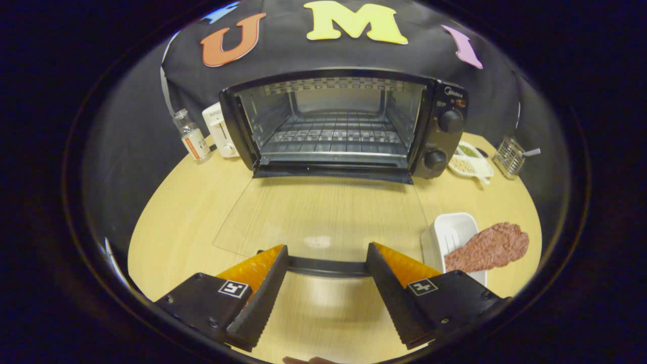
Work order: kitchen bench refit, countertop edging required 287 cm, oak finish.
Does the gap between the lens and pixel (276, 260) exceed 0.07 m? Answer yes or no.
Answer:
Yes.
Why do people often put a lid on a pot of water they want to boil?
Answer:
A lid keeps heat in, so the water boils sooner.
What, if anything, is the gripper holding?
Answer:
Nothing clearly; its jaws look open
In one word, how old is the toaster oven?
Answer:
Unknown
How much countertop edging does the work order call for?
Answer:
The work order calls for 287 cm of countertop edging.
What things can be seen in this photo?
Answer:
There is an open toaster oven, a table, a white dish with a reddish-brown meat-like piece, a small bottle, a plate, a grater-like metal object and colourful letters on a dark backdrop.
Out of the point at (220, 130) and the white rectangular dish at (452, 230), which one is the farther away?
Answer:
point at (220, 130)
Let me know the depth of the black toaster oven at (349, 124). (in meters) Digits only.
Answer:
0.368
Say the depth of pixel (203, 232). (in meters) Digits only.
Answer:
0.203
